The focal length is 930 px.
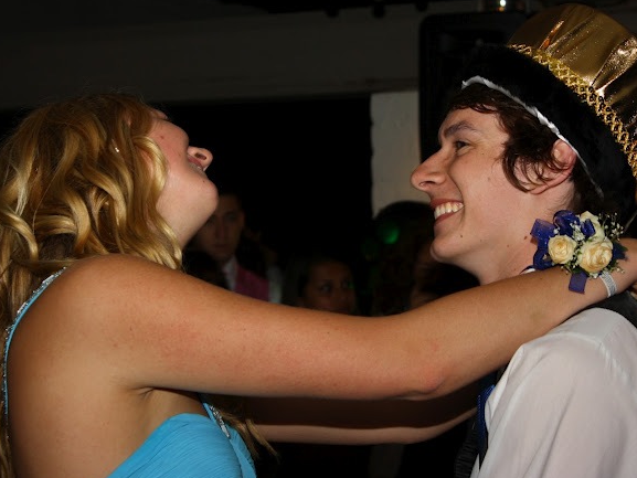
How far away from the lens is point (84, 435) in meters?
1.63

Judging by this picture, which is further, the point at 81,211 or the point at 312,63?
the point at 312,63

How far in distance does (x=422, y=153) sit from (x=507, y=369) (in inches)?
104

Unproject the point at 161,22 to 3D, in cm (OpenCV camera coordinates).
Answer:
(-118, -163, 702)

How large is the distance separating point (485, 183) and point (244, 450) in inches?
30.5

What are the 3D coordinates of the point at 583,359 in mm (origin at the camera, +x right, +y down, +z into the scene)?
(458, 208, 1606)

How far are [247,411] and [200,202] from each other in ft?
1.96

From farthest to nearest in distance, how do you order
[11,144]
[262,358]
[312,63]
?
1. [312,63]
2. [11,144]
3. [262,358]

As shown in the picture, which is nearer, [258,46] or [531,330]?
[531,330]

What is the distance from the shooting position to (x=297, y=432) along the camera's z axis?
2.26 m

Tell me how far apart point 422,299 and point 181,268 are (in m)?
2.46

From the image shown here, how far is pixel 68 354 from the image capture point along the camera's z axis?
1607mm

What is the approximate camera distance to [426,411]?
2.26m

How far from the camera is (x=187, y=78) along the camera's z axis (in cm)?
683

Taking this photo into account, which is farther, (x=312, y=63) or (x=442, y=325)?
(x=312, y=63)

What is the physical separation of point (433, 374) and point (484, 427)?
0.78 ft

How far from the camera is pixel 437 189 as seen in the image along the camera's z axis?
206 cm

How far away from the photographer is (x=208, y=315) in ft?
5.20

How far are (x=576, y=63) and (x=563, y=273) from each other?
0.43m

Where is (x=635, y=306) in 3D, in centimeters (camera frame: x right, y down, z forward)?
(62, 13, 182)

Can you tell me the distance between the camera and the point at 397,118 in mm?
6363

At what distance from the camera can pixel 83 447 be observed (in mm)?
1644

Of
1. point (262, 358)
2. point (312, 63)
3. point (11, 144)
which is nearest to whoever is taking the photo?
point (262, 358)
